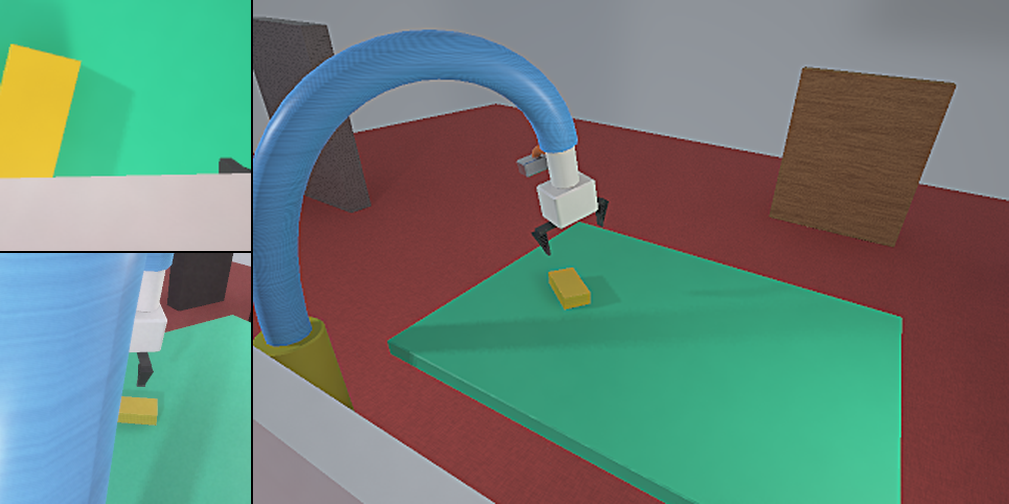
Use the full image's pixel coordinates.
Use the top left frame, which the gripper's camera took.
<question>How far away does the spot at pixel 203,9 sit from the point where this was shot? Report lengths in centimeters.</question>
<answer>26.1</answer>
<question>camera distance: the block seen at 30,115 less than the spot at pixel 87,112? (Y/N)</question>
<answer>Y</answer>
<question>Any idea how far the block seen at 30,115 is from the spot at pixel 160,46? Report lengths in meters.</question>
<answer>0.122</answer>
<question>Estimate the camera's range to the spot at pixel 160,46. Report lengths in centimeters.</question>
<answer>25.3</answer>
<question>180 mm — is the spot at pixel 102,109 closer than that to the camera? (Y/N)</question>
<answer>N</answer>
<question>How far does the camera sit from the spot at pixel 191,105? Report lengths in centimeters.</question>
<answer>27.7</answer>
